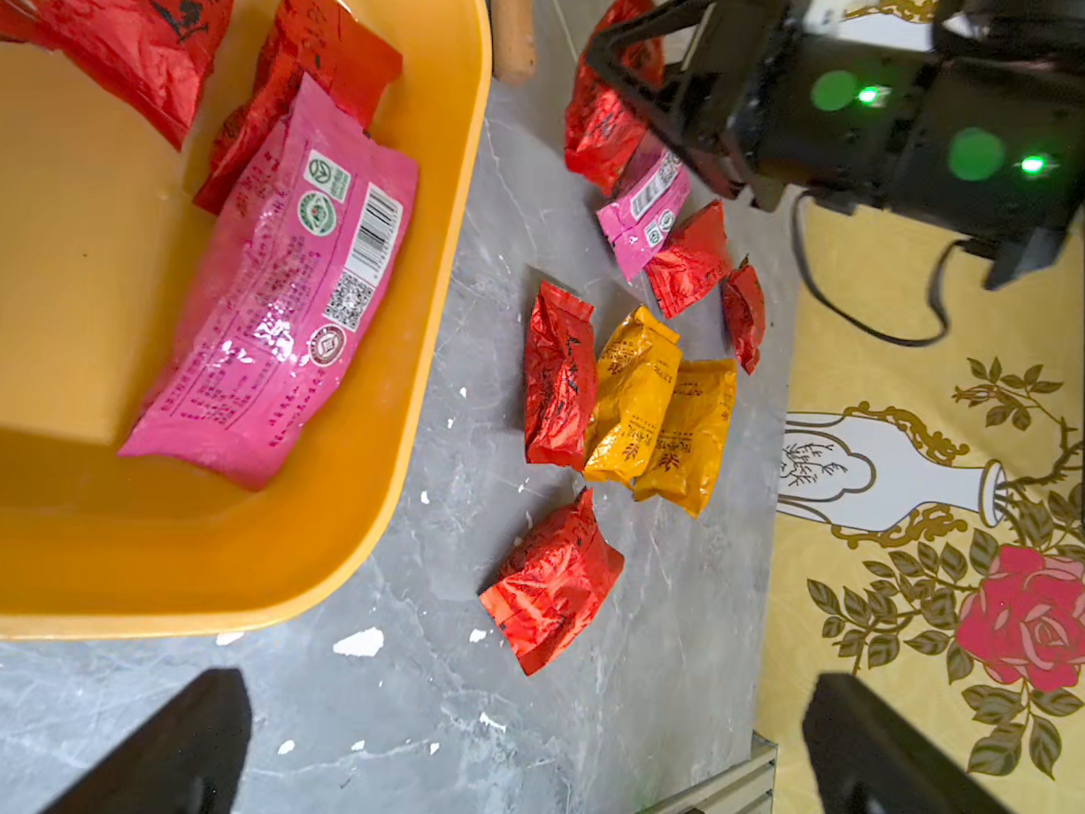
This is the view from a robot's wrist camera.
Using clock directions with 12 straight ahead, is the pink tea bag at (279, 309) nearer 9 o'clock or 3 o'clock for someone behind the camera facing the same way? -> 9 o'clock
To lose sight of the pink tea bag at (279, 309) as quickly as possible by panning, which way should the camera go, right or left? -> right
